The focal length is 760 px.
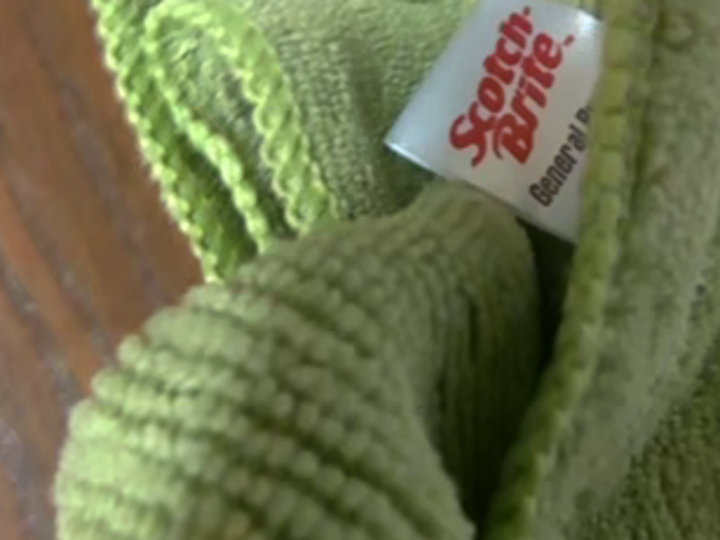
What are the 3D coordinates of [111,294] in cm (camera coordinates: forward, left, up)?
(11.2, 3.5, -0.3)

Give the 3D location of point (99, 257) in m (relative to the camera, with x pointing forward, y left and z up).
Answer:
(0.112, 0.037, 0.002)

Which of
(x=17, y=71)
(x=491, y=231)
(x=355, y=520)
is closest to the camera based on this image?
(x=355, y=520)

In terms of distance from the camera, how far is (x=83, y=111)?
0.372ft

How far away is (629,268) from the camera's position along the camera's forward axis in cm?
8.8

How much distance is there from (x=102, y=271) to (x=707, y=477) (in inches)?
3.52

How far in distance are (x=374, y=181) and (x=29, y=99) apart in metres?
0.052

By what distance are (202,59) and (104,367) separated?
0.045 metres

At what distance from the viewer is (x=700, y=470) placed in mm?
101

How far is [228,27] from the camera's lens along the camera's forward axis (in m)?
0.098

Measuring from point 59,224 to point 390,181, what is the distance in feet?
0.158

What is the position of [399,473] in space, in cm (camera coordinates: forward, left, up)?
(6.2, -0.3, -1.6)

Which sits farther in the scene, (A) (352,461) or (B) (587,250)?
(B) (587,250)

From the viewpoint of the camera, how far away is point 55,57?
0.113 m

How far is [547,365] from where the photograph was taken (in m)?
0.087

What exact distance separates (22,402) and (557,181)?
77mm

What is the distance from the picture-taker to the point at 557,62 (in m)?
0.092

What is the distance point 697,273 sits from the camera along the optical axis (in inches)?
3.68

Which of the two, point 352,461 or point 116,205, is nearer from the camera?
point 352,461

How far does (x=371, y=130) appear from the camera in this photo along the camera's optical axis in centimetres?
9.8

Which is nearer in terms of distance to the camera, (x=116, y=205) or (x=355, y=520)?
(x=355, y=520)

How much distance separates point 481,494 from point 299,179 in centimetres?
4.3

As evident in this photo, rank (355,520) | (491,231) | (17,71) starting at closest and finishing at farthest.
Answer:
(355,520) → (491,231) → (17,71)
